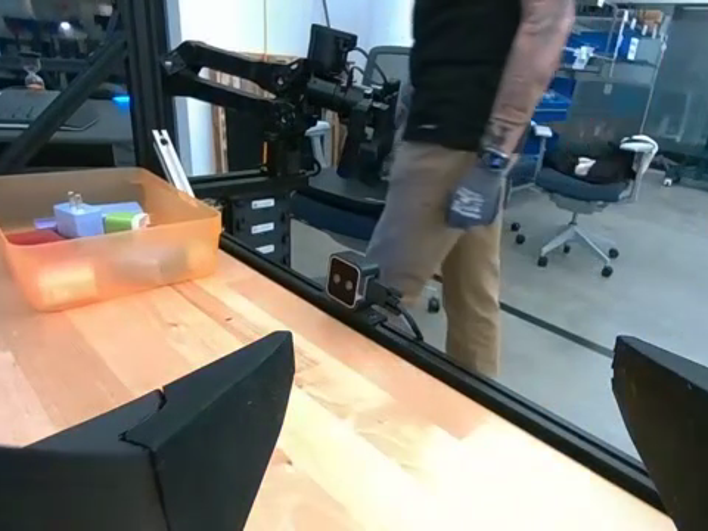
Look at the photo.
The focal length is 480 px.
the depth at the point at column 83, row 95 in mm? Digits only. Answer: 644
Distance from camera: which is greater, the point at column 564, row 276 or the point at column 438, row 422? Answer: point at column 564, row 276
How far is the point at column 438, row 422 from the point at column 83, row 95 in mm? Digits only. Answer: 602
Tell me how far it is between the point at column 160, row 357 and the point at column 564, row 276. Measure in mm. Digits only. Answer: 2546
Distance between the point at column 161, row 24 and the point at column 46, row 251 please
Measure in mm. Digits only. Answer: 392
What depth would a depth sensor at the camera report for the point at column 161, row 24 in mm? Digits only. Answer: 674
